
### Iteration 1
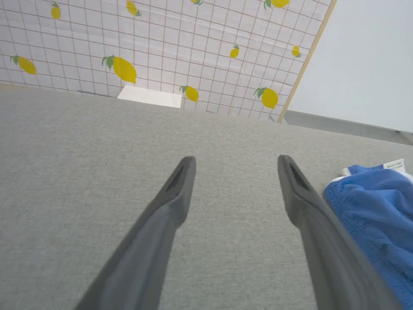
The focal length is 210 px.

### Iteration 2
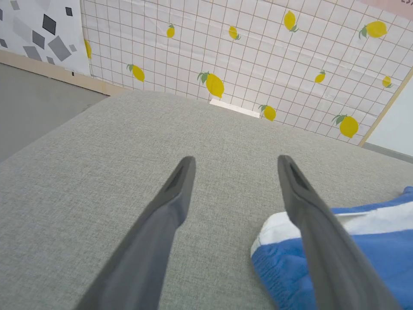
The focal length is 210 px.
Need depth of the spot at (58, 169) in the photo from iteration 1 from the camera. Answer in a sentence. The distance between the lens and the spot at (58, 169) in the photo from iteration 1 is 230 mm.

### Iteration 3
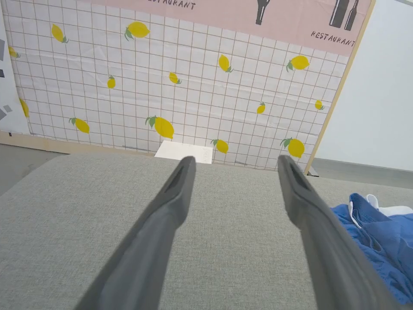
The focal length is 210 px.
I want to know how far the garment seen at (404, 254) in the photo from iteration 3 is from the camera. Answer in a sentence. The depth at the garment seen at (404, 254) in the photo from iteration 3 is 191 mm.
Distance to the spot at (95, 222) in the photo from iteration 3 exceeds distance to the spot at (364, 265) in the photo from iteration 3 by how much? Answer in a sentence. The additional distance from the camera to the spot at (95, 222) in the photo from iteration 3, beyond the spot at (364, 265) in the photo from iteration 3, is 220 mm.
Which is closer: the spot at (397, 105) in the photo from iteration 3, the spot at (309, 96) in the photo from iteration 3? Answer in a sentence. Comparing how far the spot at (397, 105) in the photo from iteration 3 and the spot at (309, 96) in the photo from iteration 3 are from the camera, the nearer is the spot at (309, 96) in the photo from iteration 3.
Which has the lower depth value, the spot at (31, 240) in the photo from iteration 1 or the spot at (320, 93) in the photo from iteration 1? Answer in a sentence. Comparing how far the spot at (31, 240) in the photo from iteration 1 and the spot at (320, 93) in the photo from iteration 1 are from the camera, the nearer is the spot at (31, 240) in the photo from iteration 1.
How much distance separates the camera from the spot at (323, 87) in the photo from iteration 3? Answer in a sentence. Measured from the camera, the spot at (323, 87) in the photo from iteration 3 is 769 mm away.
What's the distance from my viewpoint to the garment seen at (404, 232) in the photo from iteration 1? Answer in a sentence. The garment seen at (404, 232) in the photo from iteration 1 lies at roughly 169 mm from the camera.
